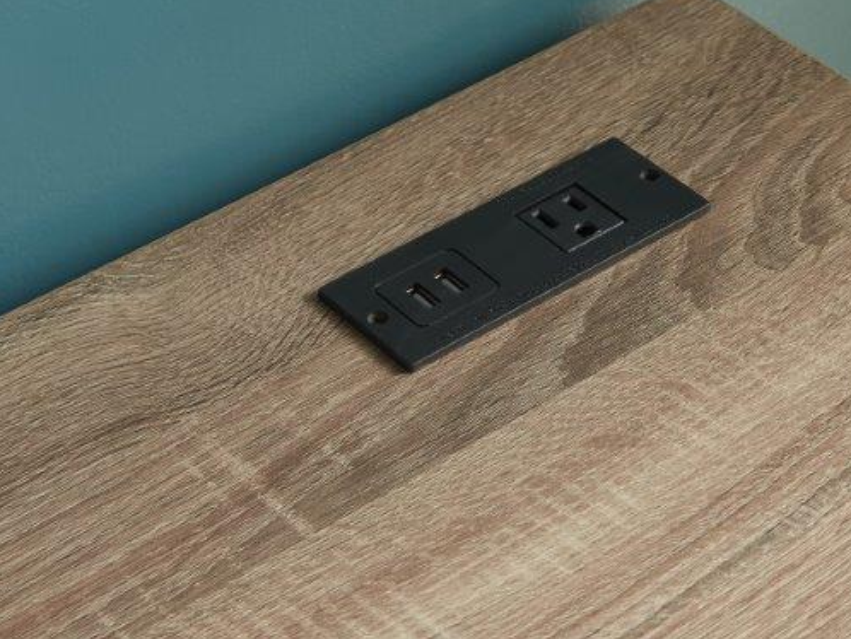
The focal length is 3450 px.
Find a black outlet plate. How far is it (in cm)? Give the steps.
Position in the image: (510, 255)
Edges: (352, 325), (675, 180)
Span in pixels = sqrt((675 - 352)^2 + (325 - 180)^2) = 354 px
Physical span ≈ 11.7 cm
Depth = focal length * physical span / span in pixels = 3450 * 11.7 / 354 = 114.0 cm
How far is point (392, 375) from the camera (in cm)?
109.4
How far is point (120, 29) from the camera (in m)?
1.143
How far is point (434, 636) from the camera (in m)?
0.998
